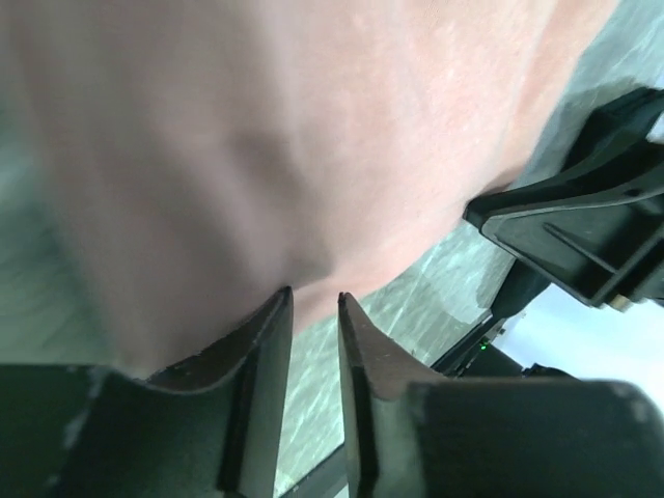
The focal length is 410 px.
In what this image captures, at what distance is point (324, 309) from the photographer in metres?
0.194

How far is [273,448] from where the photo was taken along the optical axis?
0.122 meters

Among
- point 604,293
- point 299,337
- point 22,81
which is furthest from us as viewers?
point 604,293

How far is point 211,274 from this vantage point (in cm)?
12.9

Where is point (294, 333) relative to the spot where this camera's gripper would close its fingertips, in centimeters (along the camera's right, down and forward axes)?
(-1.1, 2.0, 3.7)

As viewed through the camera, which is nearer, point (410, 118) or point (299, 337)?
point (410, 118)

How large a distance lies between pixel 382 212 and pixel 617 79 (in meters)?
0.327

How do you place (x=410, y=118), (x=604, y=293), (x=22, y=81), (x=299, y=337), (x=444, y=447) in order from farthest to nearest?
(x=604, y=293) > (x=299, y=337) > (x=410, y=118) > (x=22, y=81) > (x=444, y=447)

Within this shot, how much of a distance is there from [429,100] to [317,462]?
0.981 ft

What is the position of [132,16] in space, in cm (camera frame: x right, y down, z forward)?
(-3.9, -4.6, 7.8)

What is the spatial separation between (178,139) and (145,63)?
0.74 inches

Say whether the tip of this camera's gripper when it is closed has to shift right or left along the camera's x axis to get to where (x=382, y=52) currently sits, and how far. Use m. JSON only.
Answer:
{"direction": "right", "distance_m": 0.022}

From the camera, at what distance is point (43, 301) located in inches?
3.80

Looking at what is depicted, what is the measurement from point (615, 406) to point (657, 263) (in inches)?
9.77

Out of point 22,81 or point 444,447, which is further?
point 22,81

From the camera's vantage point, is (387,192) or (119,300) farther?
(387,192)

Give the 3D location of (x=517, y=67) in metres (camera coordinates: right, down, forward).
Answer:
(0.091, -0.089, 0.196)

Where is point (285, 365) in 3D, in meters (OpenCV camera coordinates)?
(-0.016, 0.041, 0.147)

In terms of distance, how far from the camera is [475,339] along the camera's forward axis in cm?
51.4

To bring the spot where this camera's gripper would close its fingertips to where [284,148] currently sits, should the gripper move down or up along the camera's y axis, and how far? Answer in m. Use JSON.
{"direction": "up", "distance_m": 0.049}

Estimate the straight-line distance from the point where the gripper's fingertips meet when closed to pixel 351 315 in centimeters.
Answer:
3.5

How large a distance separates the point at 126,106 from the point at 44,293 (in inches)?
1.91

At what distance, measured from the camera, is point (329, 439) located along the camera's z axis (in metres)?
0.326

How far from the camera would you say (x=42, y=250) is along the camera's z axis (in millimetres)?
90

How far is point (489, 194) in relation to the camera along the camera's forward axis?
26.8 cm

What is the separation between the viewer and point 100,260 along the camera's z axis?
10.1cm

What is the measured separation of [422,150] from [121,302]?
0.431ft
